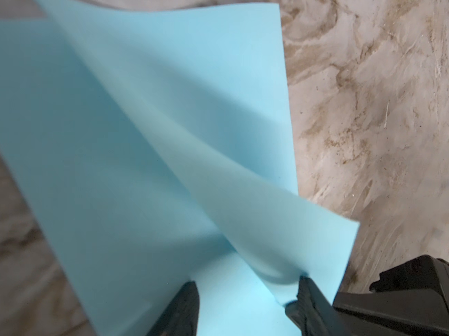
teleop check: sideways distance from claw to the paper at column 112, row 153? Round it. 4 centimeters left
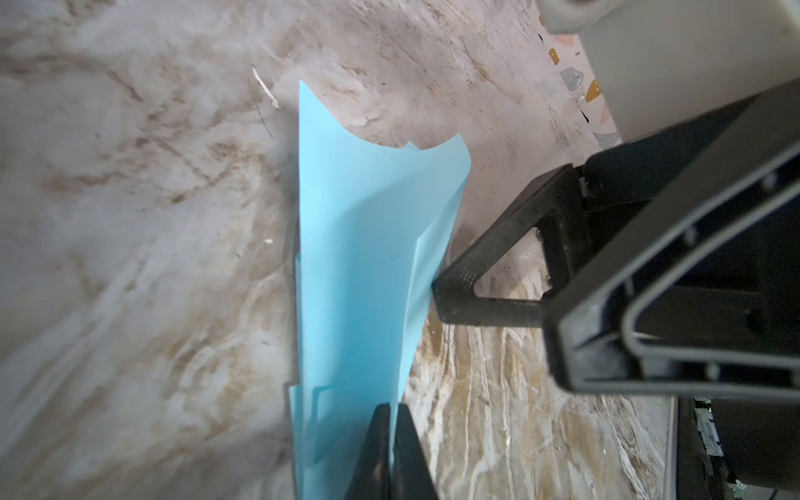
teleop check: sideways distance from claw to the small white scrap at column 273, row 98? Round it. 5 centimeters left
